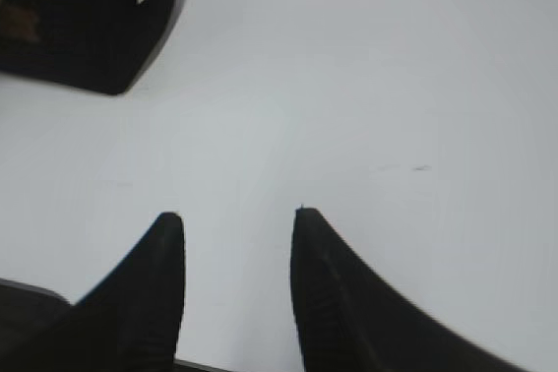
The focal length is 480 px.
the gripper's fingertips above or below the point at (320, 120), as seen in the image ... Below
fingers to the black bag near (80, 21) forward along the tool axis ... 31.1 centimeters
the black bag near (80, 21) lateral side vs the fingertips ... Left
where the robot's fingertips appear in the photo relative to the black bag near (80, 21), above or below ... Below
